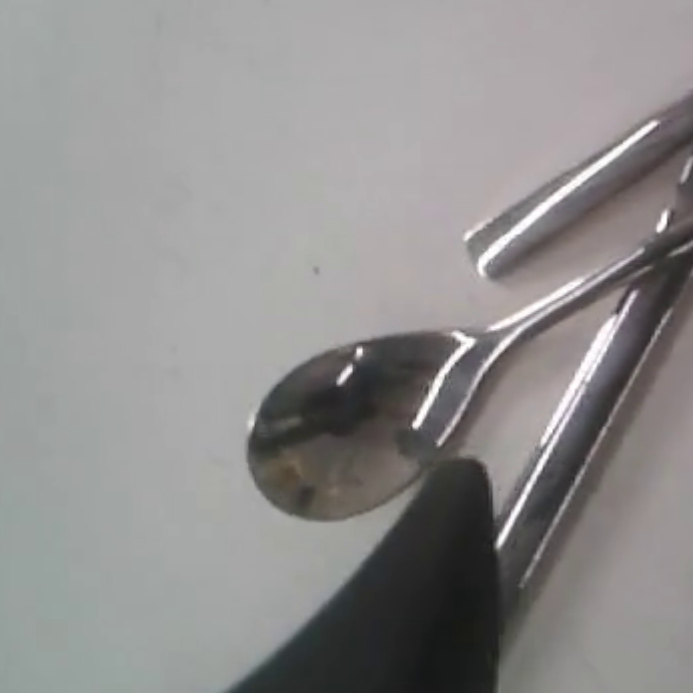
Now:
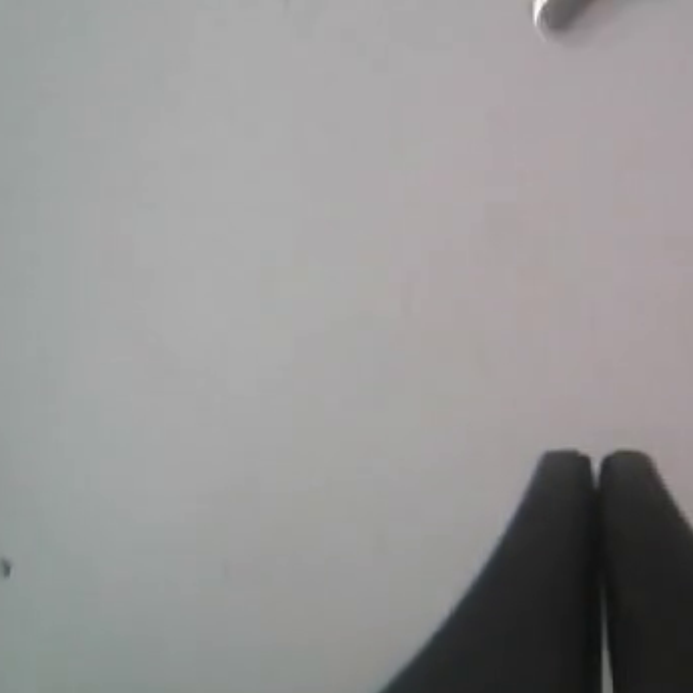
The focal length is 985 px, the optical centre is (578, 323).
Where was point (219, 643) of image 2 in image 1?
out of view
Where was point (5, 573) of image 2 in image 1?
out of view
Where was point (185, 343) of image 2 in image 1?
[206, 608]
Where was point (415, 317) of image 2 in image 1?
hidden
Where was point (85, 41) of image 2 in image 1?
[85, 263]
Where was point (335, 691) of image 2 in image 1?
out of view
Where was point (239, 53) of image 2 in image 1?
[259, 258]
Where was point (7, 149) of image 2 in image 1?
out of view
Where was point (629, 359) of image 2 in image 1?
out of view
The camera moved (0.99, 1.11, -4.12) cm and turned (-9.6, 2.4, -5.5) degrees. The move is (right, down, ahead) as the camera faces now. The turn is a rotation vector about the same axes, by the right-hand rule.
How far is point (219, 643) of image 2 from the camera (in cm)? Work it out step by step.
Same point in image 1: out of view, so can't triangulate
Estimated depth ≈ 24.9 cm
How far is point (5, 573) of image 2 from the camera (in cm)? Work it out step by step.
Same point in image 1: out of view, so can't triangulate
Estimated depth ≈ 25.8 cm
